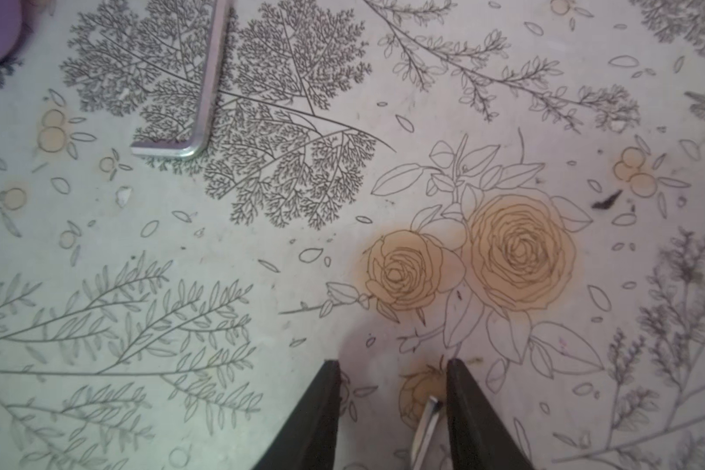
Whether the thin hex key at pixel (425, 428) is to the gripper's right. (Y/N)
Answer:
Y
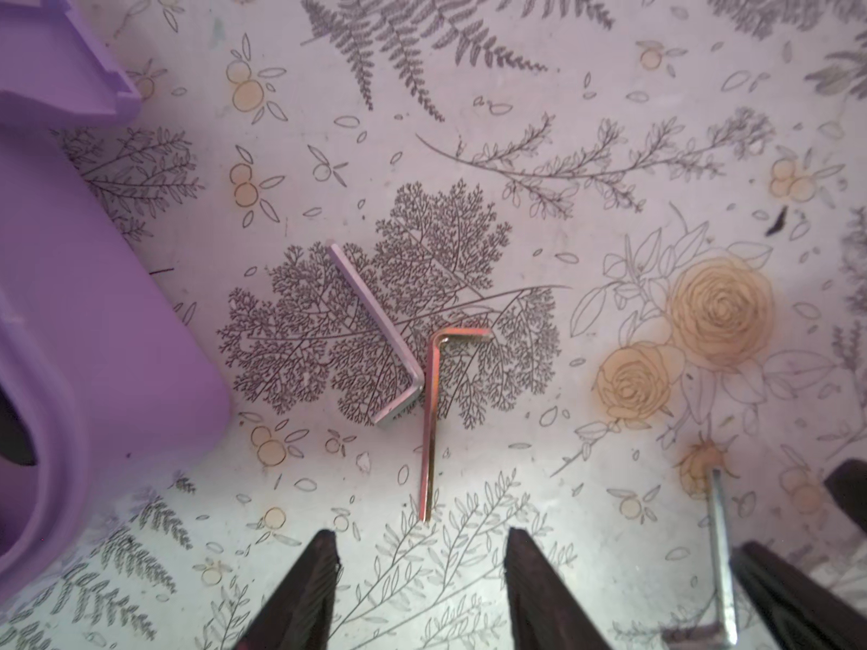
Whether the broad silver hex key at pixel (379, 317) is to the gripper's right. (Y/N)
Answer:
N
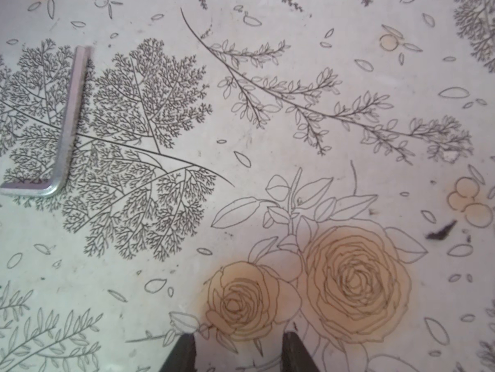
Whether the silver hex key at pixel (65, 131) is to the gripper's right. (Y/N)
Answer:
N
